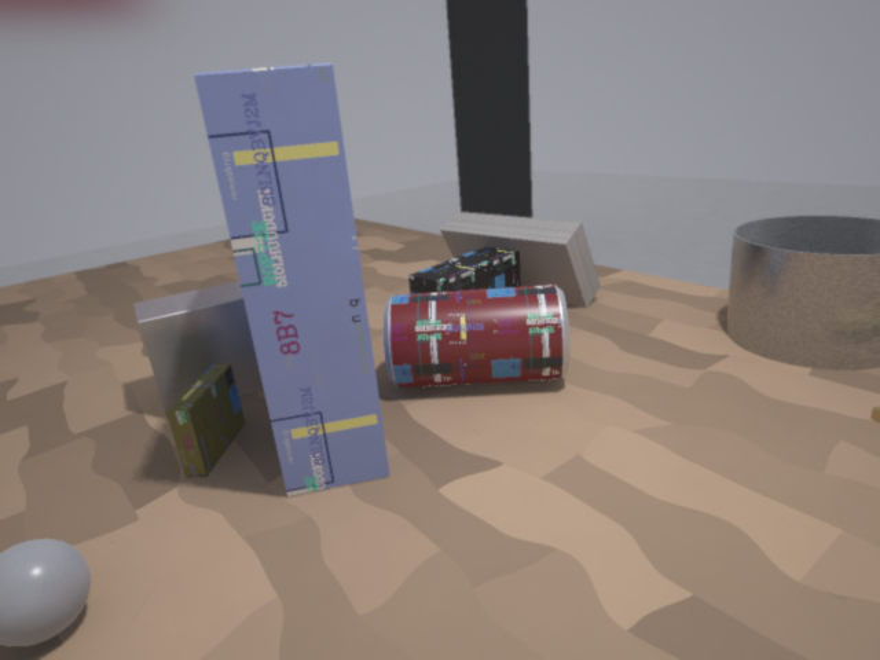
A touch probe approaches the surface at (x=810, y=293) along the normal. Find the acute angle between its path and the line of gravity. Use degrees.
89°.
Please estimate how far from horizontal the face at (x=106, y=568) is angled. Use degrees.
0°.
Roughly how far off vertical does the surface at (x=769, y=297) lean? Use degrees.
2°.
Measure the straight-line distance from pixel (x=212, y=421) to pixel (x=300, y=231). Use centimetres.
14.5 cm.
